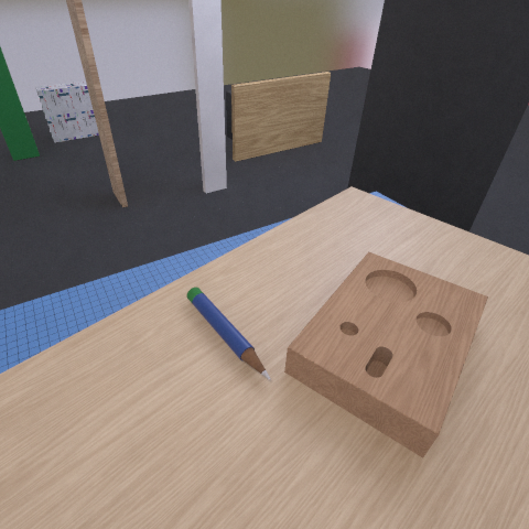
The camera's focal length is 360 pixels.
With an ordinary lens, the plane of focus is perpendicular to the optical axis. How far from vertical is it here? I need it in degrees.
38 deg
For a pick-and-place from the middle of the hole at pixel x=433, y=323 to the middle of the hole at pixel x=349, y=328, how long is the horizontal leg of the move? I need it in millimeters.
71mm
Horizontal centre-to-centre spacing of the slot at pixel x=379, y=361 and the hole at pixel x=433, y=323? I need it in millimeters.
68mm
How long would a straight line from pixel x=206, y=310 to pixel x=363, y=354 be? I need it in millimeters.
144mm
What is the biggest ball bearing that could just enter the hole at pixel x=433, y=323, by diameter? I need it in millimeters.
27mm
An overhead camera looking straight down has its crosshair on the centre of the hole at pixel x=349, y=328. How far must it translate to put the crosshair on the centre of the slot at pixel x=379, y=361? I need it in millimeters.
36mm
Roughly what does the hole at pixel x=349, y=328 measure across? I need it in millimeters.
15mm
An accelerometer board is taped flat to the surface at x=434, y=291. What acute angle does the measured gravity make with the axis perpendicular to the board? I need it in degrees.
0 deg
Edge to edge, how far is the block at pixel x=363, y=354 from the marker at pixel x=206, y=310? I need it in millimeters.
16mm
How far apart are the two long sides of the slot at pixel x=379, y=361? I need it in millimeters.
13mm
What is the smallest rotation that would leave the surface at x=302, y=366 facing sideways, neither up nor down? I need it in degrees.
0 deg
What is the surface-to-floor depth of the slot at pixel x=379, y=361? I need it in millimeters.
18mm
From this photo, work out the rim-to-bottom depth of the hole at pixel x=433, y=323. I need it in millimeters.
7mm
